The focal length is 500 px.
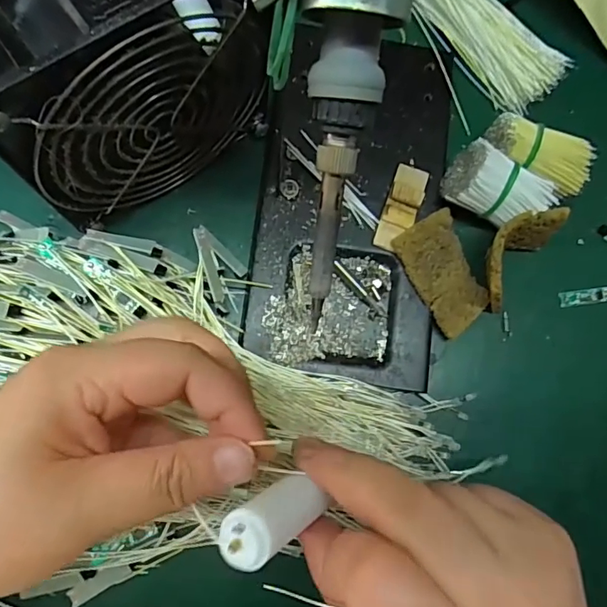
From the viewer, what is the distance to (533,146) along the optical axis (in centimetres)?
27.4

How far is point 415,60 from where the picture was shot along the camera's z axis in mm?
296

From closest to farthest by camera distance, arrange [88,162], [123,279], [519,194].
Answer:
[88,162] < [123,279] < [519,194]

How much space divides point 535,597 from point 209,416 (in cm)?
10.8

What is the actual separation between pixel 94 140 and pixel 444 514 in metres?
0.187

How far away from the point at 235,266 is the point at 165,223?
0.046 m

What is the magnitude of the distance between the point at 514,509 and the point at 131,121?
0.668ft

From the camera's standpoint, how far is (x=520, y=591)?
14.1 centimetres

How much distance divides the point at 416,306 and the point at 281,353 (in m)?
0.078

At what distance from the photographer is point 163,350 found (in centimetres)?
15.7

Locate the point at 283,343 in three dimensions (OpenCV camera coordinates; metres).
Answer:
(-0.010, 0.021, 0.260)

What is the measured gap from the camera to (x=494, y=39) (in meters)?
0.296

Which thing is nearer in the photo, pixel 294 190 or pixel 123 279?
pixel 123 279

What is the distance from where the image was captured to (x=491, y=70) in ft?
0.989

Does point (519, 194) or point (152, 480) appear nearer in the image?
point (152, 480)

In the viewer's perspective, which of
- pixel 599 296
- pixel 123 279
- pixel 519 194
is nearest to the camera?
pixel 123 279

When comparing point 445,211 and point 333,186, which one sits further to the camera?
point 445,211

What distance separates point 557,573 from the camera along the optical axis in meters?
0.147

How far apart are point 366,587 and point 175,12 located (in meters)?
0.191

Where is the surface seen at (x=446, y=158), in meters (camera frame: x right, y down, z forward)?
(0.083, -0.084, 0.289)

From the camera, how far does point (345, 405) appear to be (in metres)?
0.256

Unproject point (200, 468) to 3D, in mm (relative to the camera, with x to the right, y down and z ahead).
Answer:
(-32, 51, 155)

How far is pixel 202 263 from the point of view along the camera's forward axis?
0.249 metres
